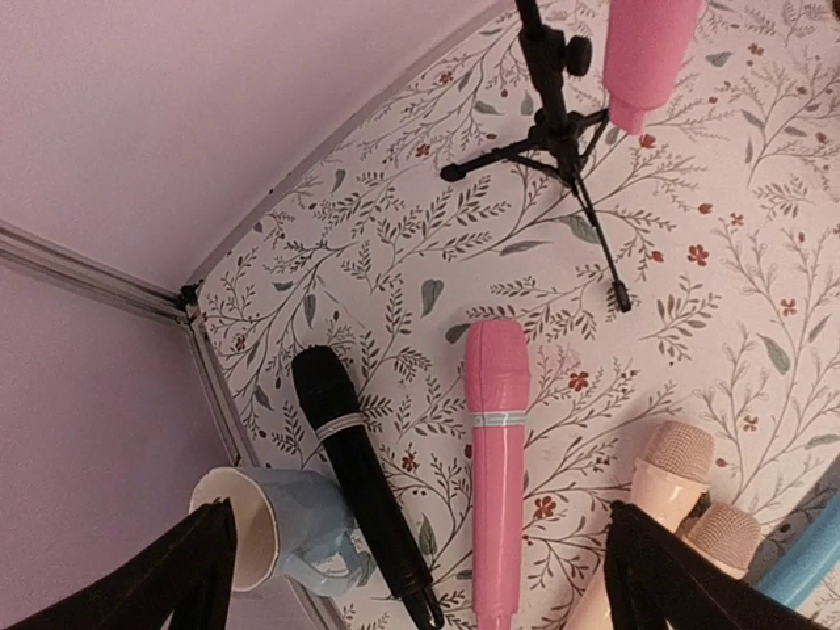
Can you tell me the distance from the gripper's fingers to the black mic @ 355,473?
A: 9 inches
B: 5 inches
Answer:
A
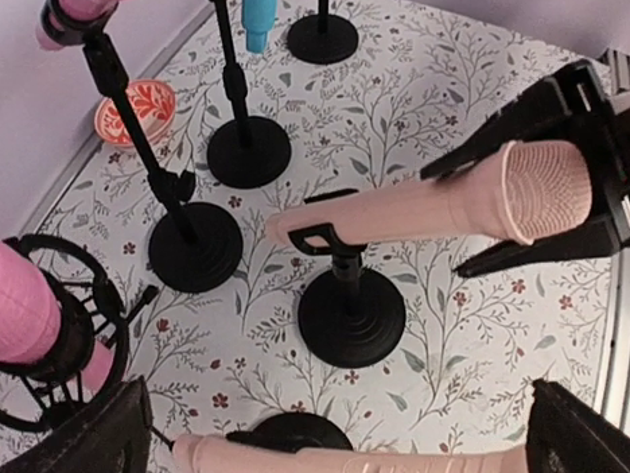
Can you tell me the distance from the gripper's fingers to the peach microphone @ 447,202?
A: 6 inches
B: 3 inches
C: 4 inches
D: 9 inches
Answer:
A
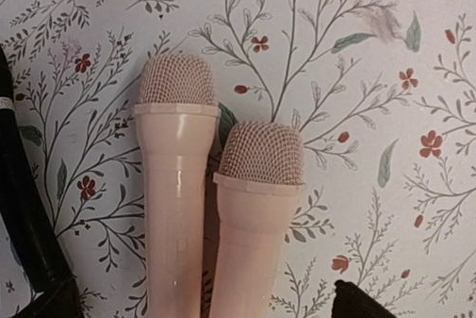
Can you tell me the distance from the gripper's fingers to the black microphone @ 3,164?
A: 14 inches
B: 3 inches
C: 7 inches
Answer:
C
